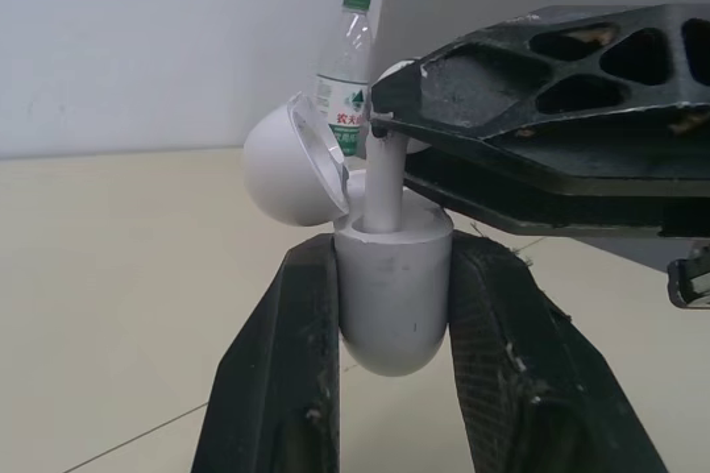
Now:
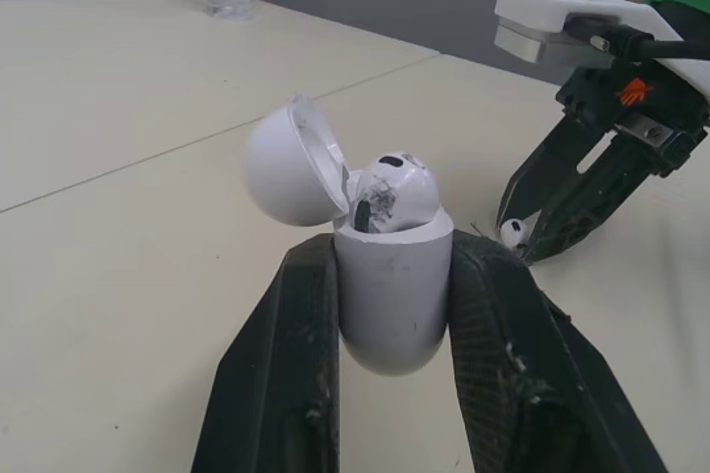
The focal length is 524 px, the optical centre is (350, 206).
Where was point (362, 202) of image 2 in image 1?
moved
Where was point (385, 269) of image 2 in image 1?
moved
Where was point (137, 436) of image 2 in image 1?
out of view
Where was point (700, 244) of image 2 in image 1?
out of view
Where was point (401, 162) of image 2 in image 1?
moved
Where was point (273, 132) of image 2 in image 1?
moved
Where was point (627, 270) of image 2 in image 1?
out of view
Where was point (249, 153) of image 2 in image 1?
moved
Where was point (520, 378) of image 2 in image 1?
on the gripper
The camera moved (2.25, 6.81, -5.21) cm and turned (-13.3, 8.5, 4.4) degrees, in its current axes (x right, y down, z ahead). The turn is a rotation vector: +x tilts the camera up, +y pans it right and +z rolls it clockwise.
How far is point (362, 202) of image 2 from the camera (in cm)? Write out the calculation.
Match in image 1: it moved, so can't triangulate
Depth ≈ 8.2 cm
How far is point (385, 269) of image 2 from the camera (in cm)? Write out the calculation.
Match in image 1: it moved, so can't triangulate
Depth ≈ 8.0 cm
